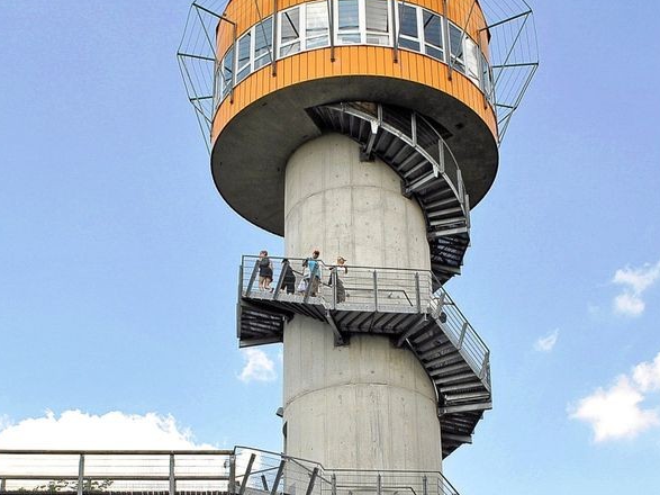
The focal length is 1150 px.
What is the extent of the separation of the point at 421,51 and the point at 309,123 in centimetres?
308

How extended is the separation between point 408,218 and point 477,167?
3.36m

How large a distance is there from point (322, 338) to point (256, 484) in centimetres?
376

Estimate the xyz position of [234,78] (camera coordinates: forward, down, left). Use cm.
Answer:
(2780, -407, 230)

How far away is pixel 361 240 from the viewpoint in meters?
25.9

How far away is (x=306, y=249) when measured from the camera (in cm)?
2630

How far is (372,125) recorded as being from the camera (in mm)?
26235

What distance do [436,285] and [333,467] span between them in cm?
641

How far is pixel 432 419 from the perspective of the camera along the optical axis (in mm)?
24969

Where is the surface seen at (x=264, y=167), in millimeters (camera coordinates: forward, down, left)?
(28857, -2012, 1634)

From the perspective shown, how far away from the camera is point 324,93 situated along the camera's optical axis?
86.7 ft

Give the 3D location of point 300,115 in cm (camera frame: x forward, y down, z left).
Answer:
(2708, -310, 69)

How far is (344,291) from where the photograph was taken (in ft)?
80.3

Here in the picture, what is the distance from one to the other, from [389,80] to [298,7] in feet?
10.7

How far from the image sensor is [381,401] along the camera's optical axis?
79.2 feet

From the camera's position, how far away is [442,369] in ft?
82.9

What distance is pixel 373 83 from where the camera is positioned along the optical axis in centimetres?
2615

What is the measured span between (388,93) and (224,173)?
5006 millimetres
